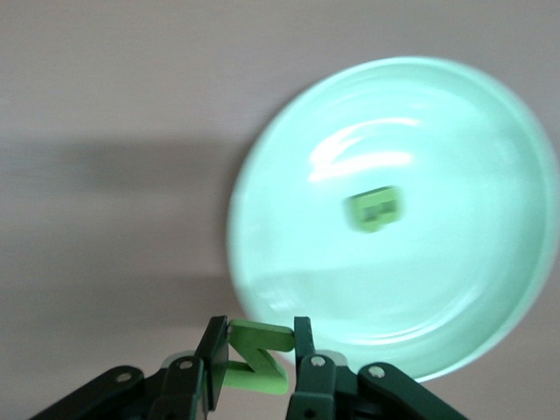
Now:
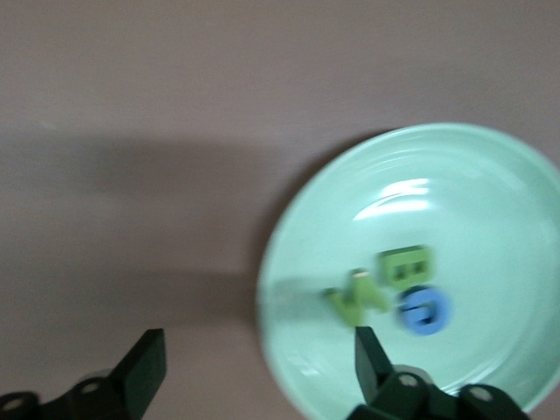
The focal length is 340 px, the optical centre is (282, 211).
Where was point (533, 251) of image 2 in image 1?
[496, 180]
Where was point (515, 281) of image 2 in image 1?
[483, 211]
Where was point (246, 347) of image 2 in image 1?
[229, 305]
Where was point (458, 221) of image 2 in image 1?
[422, 159]
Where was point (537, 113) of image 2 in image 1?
[489, 43]
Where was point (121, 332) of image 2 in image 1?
[104, 304]
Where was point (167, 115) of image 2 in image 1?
[120, 83]
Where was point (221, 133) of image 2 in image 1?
[177, 95]
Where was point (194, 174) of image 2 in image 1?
[155, 139]
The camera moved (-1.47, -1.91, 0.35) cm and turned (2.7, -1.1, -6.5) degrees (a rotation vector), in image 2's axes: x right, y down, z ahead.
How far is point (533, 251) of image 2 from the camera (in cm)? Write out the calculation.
Match in image 1: (496, 180)
Lens distortion: small
With the camera's turn undone = (496, 180) rotated by (-2.7, 1.1, 6.5) degrees = (506, 221)
Shift in y = 221 - 251 = -30 px
Pixels from centre = 221 - 211 = 10 px
Depth = (focal length * move down - pixels from centre * move ahead) / shift = (340 * (-1.91) - 10 * 0.35) / (-30) = (-649.4 - 3.5) / (-30) = -652.9 / (-30) = 21.8 cm
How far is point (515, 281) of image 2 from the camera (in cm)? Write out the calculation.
Match in image 1: (483, 211)
Lens distortion: small
With the camera's turn undone = (483, 211) rotated by (-2.7, 1.1, 6.5) degrees = (490, 251)
Shift in y = 251 - 281 = -30 px
Pixels from centre = 251 - 211 = 40 px
Depth = (focal length * move down - pixels from centre * move ahead) / shift = (340 * (-1.91) - 40 * 0.35) / (-30) = (-649.4 - 14) / (-30) = -663.4 / (-30) = 22.1 cm
